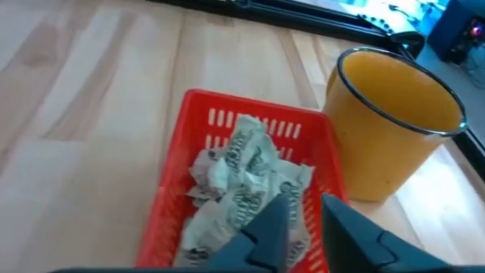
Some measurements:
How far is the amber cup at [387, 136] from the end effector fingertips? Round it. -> roughly 12cm
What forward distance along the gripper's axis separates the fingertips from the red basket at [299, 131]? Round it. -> roughly 14cm
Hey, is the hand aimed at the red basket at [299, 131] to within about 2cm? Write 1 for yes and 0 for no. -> 1
